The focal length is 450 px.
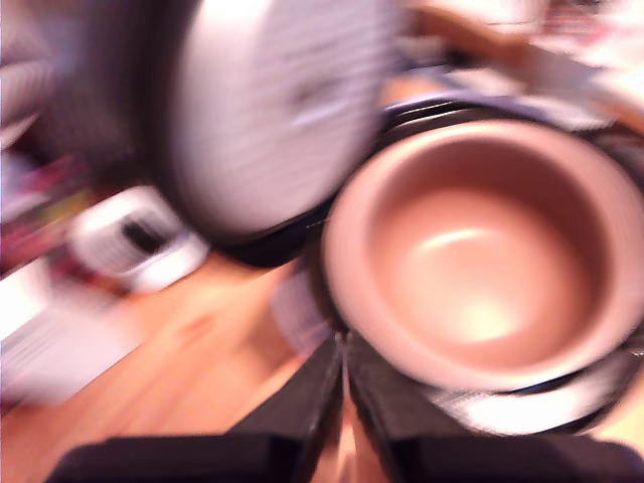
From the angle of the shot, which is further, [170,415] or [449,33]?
[449,33]

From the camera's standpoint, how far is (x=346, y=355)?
4.54 inches

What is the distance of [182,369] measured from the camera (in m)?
0.417

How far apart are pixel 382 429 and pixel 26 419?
18.21 inches

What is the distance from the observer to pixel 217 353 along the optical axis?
1.373 ft

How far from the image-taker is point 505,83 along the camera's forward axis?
0.510m

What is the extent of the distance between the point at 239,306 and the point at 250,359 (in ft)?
0.173

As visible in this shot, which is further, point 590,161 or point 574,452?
point 590,161

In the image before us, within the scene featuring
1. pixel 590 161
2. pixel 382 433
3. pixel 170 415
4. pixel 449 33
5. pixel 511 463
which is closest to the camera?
pixel 511 463

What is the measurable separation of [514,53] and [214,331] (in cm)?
43.5

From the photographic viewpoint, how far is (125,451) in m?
0.057

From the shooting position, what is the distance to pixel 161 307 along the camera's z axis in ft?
1.479

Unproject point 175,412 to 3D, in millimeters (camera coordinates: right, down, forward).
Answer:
(-131, 150, 400)

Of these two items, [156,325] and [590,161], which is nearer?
[590,161]

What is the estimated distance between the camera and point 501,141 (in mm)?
296

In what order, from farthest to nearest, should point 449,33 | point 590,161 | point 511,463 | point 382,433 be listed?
point 449,33, point 590,161, point 382,433, point 511,463

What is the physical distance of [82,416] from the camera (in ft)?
1.355

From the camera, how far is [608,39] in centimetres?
47.7

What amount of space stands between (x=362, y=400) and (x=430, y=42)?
551 mm

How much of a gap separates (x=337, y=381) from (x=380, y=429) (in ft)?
0.093

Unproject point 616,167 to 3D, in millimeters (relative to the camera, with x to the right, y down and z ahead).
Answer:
(177, -44, 279)

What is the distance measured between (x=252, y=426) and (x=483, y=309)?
0.255m

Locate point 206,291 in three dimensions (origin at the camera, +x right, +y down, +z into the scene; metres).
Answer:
(-0.117, 0.051, 0.449)
